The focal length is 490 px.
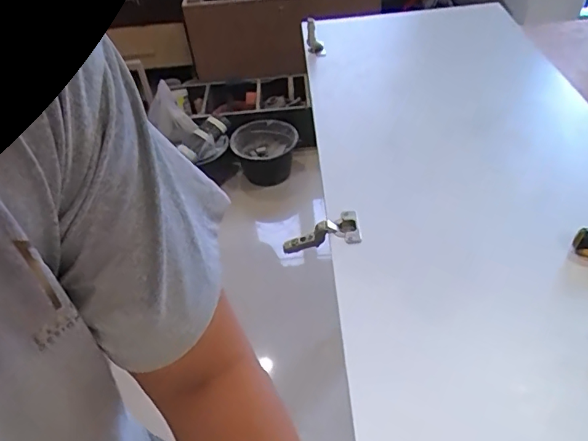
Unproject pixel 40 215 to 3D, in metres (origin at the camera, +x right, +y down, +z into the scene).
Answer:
(-0.119, -0.002, 0.230)

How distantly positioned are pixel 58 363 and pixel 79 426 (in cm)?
5.6

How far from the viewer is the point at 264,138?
2.02 metres

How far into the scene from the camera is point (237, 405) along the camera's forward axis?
0.32m

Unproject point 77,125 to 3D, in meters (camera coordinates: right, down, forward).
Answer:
(-0.102, -0.045, 0.231)

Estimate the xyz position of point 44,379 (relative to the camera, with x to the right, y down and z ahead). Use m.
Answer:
(-0.135, 0.086, 0.264)

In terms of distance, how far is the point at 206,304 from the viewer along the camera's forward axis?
315 mm

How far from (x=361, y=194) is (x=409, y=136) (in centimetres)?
27.3

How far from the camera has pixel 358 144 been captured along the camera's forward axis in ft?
4.31

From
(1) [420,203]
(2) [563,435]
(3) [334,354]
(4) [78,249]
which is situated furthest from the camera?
(3) [334,354]

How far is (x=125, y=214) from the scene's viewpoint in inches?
10.42

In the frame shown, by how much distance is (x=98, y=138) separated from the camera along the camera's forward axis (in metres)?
0.24

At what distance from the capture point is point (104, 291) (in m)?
0.27

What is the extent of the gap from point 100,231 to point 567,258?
22.59 inches

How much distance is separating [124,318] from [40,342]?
0.04 meters

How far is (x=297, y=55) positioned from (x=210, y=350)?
79.49 inches

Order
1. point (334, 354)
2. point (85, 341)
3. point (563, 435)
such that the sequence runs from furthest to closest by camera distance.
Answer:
point (334, 354) > point (563, 435) > point (85, 341)

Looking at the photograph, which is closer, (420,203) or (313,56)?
(313,56)

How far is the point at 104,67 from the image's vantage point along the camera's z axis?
0.24 m

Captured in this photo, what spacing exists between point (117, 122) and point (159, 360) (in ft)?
0.47

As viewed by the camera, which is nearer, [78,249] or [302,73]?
[78,249]

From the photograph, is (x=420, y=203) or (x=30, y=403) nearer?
(x=30, y=403)

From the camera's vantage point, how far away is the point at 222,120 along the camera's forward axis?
2.02 m
